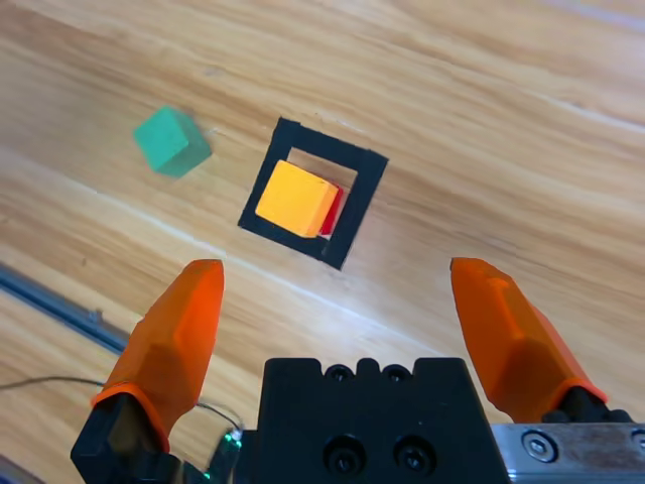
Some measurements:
[request] the green cube at column 167, row 140 broader than 10 centimetres
[reply] Nope.
[request] Which object, the green cube at column 167, row 140 or the yellow cube at column 295, row 199, has more distance to the camera?
[reply] green cube
